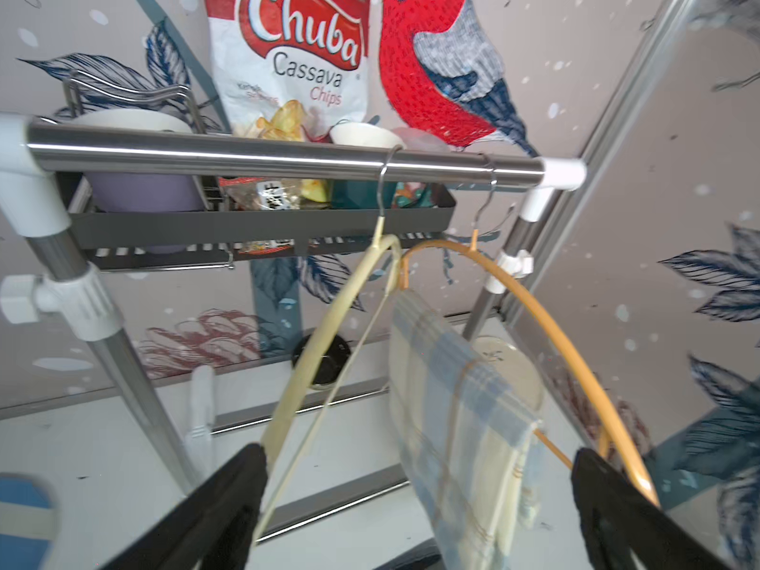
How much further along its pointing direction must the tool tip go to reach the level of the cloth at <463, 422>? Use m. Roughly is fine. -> about 0.16 m
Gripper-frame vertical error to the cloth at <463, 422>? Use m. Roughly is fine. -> 0.17 m down
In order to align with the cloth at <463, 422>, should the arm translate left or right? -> right
